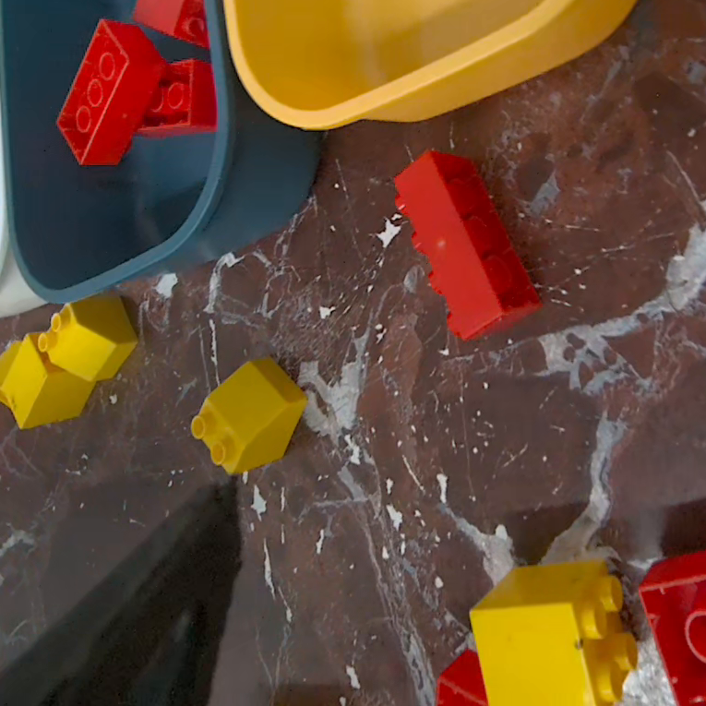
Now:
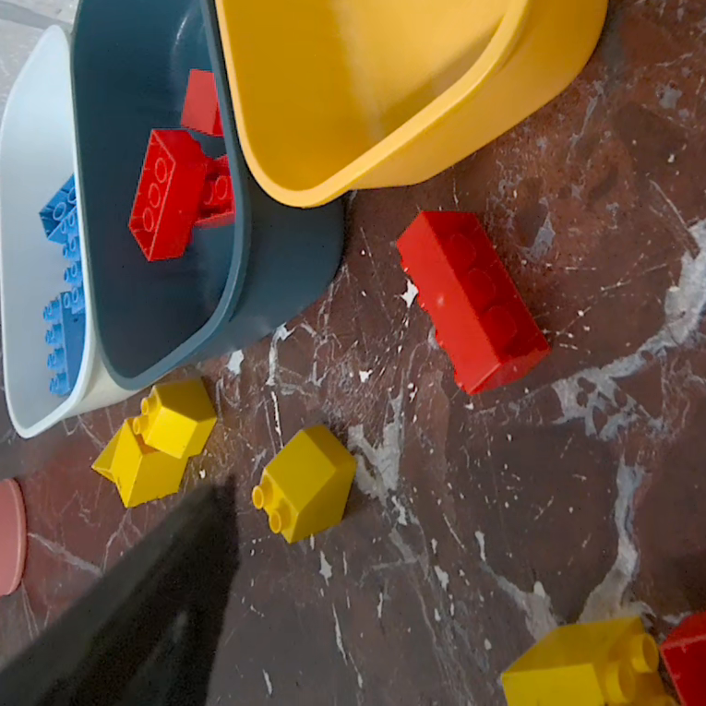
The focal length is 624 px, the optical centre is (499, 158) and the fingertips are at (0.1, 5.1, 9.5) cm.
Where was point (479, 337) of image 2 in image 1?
[482, 285]
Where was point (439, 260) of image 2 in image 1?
[443, 203]
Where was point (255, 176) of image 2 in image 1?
[247, 88]
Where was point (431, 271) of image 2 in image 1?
[432, 213]
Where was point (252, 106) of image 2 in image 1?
[245, 11]
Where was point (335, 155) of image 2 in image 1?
[332, 79]
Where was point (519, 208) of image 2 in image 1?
[522, 160]
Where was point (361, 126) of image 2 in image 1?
[353, 54]
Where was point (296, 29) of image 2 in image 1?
out of view
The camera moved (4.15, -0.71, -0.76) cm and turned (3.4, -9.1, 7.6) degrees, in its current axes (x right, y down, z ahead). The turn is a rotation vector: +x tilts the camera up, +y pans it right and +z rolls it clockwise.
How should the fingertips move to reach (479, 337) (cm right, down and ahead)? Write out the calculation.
In image 1: (482, 285)
Lens distortion: small
Corrected for the turn = (482, 285) rotated by (-3.4, 9.1, -7.6) degrees = (602, 320)
Parallax in x = 602 - 479 = 123 px
Pixels from centre = 602 - 499 = 103 px
Depth = (focal length × move right - pixels from centre × move ahead) / parallax = (624 × 4.15 - 103 × (-0.76)) / 123 = (2589.6 - (-78.28)) / 123 = 2667.88 / 123 = 21.7 cm
Right of the camera ≈ -0.7 cm
Down from the camera ≈ 5.8 cm
Offset = (right, down, depth) - fingertips = (-0.7, 5.8, 21.7) - (0.1, 5.1, 9.5) = (-0.8, 0.7, 12.2) cm
Would the fingertips close on that exact spot? no
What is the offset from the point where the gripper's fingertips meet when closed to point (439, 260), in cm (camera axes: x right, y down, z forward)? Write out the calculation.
In image 1: (443, 203)
Lens distortion: small
Corrected for the turn = (443, 203) rotated by (-3.4, 9.1, -7.6) degrees = (551, 241)
Parallax in x = 551 - 439 = 112 px
Pixels from centre = 551 - 499 = 52 px
Depth = (focal length × move right - pixels from centre × move ahead) / parallax = (624 × 4.15 - 52 × (-0.76)) / 112 = (2589.6 - (-39.52)) / 112 = 2629.12 / 112 = 23.5 cm
Right of the camera ≈ -2.2 cm
Down from the camera ≈ 3.6 cm
Offset = (right, down, depth) - fingertips = (-2.2, 3.6, 23.5) - (0.1, 5.1, 9.5) = (-2.3, -1.5, 14.0) cm
Would the fingertips close on that exact spot? no
